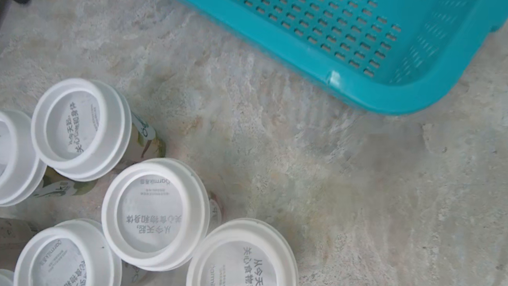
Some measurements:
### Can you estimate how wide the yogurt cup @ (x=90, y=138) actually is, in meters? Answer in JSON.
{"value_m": 0.075}

